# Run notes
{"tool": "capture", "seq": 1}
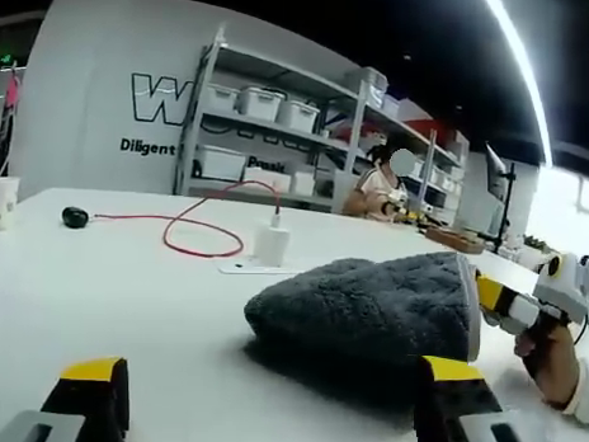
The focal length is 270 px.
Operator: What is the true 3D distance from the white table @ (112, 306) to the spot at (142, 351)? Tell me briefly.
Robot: It's about 6.9 centimeters.
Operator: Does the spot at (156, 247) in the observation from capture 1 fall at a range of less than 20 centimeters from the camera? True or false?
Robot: false
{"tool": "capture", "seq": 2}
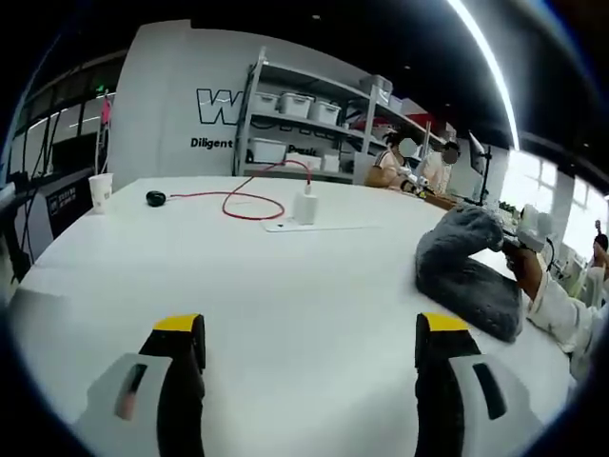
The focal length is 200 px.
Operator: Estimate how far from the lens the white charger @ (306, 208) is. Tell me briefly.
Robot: I'd estimate 38.8 centimeters.
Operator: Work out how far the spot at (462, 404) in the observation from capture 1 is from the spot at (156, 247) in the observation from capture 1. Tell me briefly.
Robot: I'd say 40.8 centimeters.
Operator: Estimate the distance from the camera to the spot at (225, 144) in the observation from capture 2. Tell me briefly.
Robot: It's about 215.0 centimeters away.
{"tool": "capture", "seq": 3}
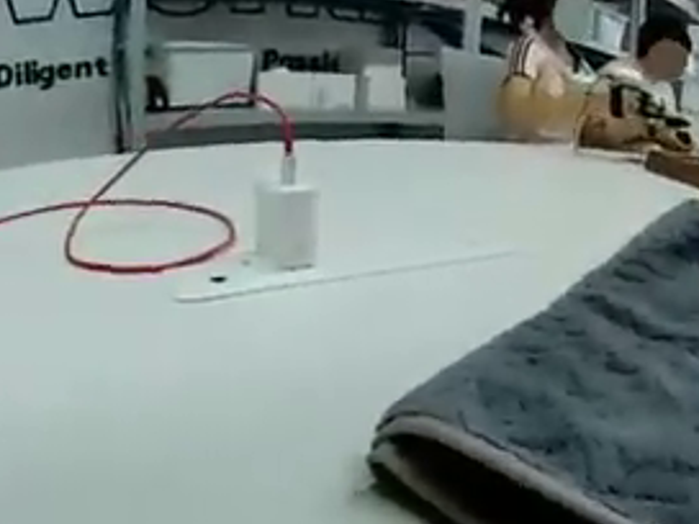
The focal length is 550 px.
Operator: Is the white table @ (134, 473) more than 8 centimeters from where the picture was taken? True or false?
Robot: true
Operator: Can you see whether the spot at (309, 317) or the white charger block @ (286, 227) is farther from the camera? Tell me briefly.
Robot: The farther one is the white charger block @ (286, 227).
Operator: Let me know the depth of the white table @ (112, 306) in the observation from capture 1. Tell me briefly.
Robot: About 19.6 centimeters.
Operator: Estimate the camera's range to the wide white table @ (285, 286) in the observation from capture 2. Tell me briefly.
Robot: Around 21.2 centimeters.
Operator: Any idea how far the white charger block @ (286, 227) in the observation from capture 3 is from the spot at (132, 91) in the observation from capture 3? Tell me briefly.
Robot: roughly 171.5 centimeters
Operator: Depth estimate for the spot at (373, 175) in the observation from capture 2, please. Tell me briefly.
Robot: Maybe 146.1 centimeters.
